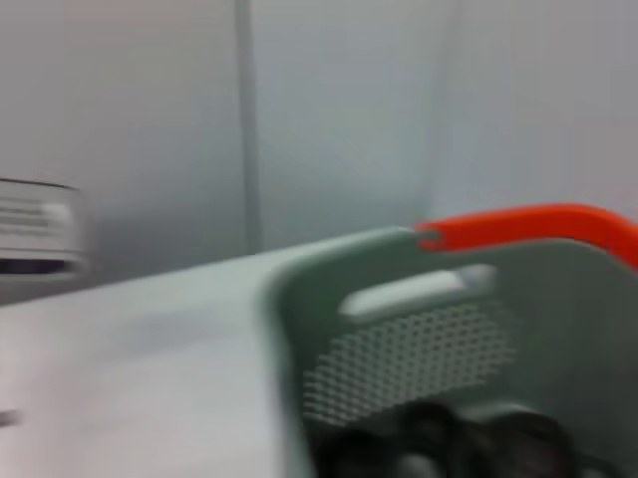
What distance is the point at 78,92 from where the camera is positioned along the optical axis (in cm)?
61.0

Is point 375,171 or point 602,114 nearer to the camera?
point 602,114

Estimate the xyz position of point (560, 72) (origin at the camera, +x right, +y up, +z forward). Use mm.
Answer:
(209, 152, 541)

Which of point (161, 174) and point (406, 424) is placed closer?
point (406, 424)

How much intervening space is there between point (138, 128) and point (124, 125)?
0.014 metres

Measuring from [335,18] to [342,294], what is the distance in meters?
0.356

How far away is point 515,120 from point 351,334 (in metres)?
0.320

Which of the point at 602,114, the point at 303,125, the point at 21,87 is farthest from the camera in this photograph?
the point at 303,125

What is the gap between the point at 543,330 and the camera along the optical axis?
48.3 cm

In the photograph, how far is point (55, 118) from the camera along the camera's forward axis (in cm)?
61.9

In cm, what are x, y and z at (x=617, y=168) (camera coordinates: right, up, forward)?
(24.2, 6.2, 50.5)

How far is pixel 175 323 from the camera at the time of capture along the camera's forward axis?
616 millimetres

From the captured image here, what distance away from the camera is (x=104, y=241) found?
71.5cm

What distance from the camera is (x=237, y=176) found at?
0.715 metres

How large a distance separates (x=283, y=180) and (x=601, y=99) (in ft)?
1.194

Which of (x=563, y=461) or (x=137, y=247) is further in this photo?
(x=137, y=247)

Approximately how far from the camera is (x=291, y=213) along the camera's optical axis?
765 mm

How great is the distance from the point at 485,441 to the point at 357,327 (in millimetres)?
133

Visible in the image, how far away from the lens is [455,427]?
469 millimetres

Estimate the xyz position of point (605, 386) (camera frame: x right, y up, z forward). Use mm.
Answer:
(219, -112, 476)

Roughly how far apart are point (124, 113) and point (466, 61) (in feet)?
1.226

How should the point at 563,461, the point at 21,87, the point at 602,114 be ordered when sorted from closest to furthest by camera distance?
1. the point at 563,461
2. the point at 602,114
3. the point at 21,87

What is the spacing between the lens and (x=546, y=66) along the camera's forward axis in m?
0.556
